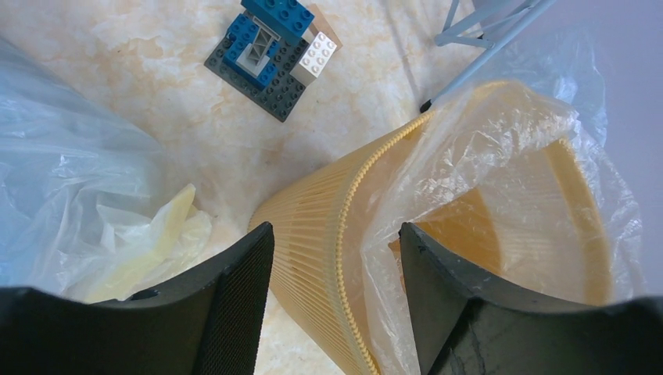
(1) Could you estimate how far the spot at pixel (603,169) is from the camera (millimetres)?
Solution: 272mm.
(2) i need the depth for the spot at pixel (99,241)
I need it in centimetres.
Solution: Approximately 23.1cm.
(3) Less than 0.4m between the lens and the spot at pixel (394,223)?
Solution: yes
